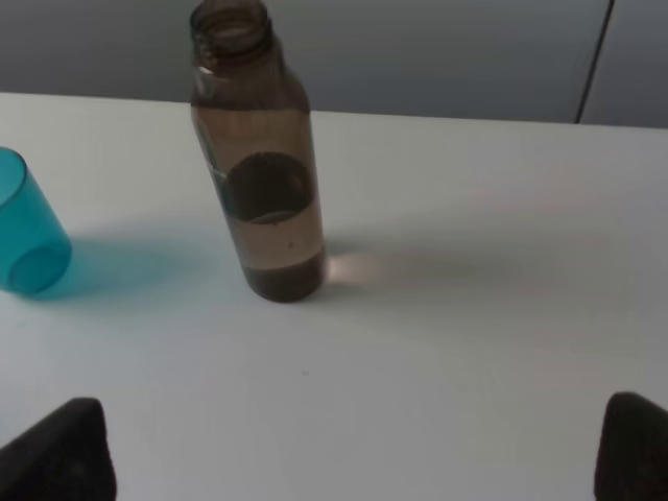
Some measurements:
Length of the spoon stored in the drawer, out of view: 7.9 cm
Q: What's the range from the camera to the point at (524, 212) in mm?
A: About 502 millimeters.
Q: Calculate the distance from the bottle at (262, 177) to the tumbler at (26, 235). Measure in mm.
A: About 186 millimeters.
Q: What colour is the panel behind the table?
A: The panel behind the table is grey.
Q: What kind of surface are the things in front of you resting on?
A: They are resting on a smooth, plain white surface that looks like a tabletop.
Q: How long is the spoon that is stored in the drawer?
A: The spoon in the drawer is 7.9 cm long.
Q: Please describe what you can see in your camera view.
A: A see-through brown bottle without a lid stands on a white surface, with some liquid inside it. To its left is a translucent teal cup, partly cut off by the edge of the view. Dark gripper fingers show at the two lower corners, and a grey panel is in the background.
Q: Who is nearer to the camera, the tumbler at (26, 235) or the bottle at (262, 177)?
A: The bottle.
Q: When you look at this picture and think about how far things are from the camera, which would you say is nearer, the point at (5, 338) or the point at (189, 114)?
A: The point at (5, 338).
